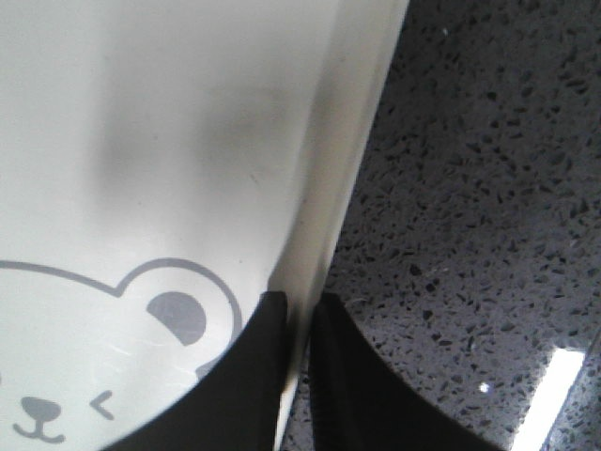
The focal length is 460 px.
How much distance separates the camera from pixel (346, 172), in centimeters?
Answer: I'd estimate 11.6cm.
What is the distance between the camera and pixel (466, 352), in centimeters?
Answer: Depth: 12.8cm.
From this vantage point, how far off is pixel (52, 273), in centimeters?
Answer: It's about 13.1cm away.
